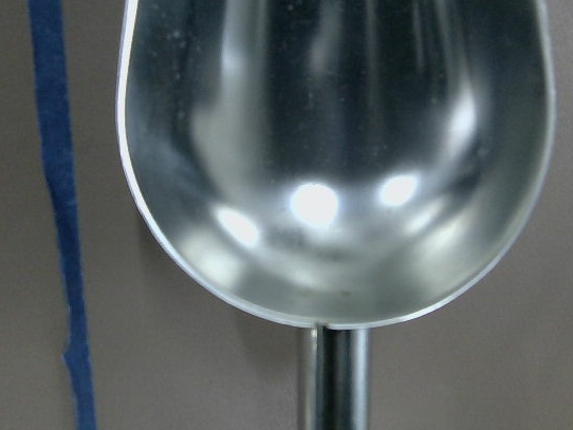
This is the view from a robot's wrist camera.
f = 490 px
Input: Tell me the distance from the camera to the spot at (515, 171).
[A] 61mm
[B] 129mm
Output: B
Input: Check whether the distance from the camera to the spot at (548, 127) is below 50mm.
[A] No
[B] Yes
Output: A
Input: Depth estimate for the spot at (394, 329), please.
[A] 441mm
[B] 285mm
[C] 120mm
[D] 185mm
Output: D
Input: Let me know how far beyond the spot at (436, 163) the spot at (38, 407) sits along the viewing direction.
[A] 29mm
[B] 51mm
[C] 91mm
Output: B
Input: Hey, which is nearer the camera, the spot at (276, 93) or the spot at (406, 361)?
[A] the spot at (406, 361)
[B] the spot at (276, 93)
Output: B
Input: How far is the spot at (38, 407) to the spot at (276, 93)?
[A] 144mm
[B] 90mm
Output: A
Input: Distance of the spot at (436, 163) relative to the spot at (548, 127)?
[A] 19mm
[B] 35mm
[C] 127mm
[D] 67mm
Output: B
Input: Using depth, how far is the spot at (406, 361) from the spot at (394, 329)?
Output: 15mm.
